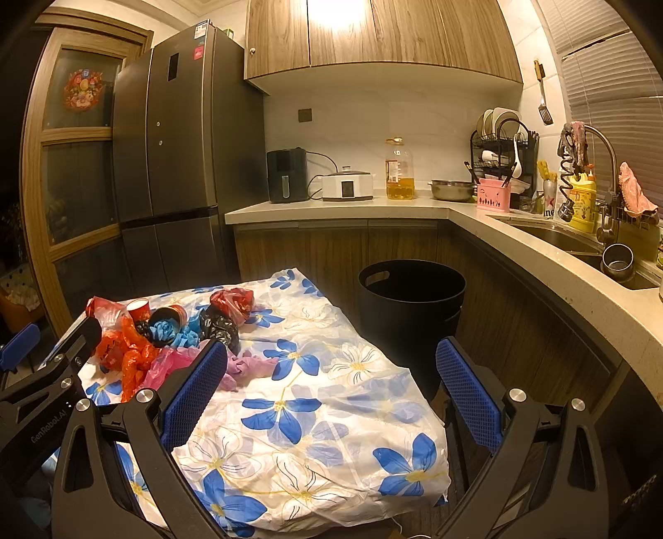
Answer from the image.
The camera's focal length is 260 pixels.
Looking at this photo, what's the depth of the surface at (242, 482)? 205 mm
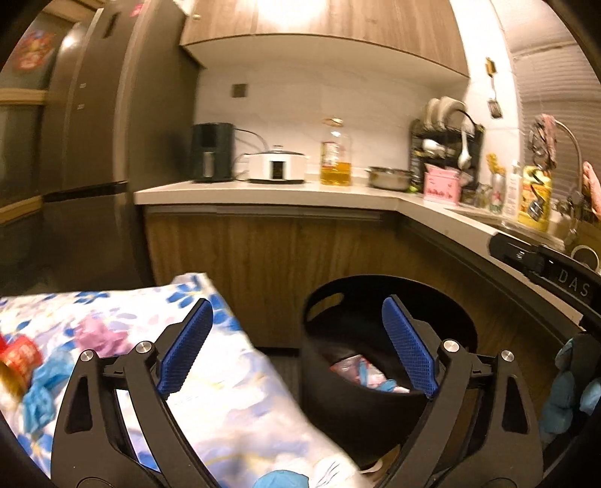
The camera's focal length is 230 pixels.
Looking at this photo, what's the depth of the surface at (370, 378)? 360 mm
